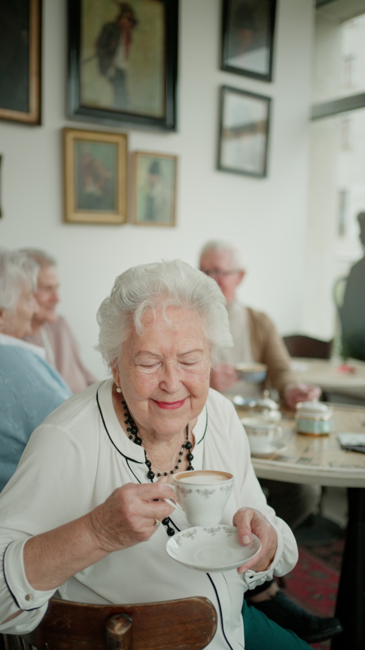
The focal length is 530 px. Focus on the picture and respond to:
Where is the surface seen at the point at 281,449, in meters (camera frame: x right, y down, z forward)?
(0.33, 0.42, 1.79)

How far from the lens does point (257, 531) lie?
1.13m

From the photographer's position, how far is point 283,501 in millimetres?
2348

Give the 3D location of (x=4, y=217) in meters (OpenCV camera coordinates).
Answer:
(-1.02, -0.61, 3.04)

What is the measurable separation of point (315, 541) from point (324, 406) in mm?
1278

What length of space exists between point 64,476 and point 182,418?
0.93 feet

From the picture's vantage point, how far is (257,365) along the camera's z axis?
241 cm

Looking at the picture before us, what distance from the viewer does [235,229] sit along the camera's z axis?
4219 millimetres

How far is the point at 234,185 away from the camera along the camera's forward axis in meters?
4.17

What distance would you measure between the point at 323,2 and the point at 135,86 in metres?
2.13

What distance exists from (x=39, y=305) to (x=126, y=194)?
1060mm

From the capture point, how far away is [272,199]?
4.44m

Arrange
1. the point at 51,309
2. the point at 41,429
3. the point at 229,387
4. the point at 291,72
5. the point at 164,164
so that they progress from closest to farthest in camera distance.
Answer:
the point at 41,429 → the point at 229,387 → the point at 51,309 → the point at 164,164 → the point at 291,72

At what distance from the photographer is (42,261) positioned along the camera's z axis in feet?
9.50

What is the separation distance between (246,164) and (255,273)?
2.86 ft

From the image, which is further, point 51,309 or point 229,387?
point 51,309

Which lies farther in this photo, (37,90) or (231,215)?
(231,215)

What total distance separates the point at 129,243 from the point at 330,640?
252 cm

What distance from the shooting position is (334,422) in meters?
2.21

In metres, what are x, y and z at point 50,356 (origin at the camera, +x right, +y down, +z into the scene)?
(-0.73, 0.18, 2.93)

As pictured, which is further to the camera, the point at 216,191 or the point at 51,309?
the point at 216,191

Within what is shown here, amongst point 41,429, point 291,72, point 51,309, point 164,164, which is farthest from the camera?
point 291,72

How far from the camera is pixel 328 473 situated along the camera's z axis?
1619 millimetres
